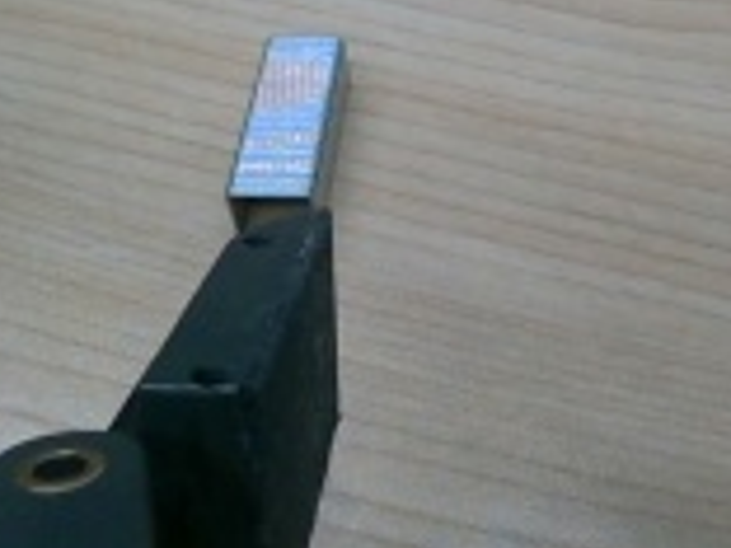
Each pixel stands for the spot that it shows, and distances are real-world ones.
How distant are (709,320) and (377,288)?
4.7 centimetres

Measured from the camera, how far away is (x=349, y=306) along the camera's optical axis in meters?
0.145

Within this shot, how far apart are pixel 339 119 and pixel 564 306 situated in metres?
0.049

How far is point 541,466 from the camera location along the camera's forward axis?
4.99 inches

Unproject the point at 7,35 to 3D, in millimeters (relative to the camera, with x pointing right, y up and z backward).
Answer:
(-64, 44, -189)

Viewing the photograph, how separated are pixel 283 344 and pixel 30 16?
0.138 m

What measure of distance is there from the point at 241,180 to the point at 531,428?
0.055m

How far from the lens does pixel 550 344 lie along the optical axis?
0.451 feet

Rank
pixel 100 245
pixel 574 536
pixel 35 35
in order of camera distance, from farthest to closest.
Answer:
1. pixel 35 35
2. pixel 100 245
3. pixel 574 536

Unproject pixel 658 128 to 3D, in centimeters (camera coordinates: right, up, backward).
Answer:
(4.7, 2.3, -15.9)

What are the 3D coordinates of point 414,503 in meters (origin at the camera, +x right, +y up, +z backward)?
(0.006, -0.028, -0.126)

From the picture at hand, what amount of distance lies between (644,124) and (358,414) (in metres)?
0.067

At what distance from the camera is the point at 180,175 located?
0.537 ft

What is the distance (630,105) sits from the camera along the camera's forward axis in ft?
0.535

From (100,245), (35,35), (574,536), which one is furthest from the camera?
(35,35)

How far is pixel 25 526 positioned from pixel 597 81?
0.128 metres

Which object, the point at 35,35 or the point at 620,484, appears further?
the point at 35,35

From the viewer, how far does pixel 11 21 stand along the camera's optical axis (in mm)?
192

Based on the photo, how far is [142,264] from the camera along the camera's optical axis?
0.504 feet

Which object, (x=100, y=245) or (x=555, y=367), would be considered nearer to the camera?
(x=555, y=367)

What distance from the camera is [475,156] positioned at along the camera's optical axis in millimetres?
159

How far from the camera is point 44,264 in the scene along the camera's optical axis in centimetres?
15.6

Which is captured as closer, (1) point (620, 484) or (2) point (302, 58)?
(1) point (620, 484)
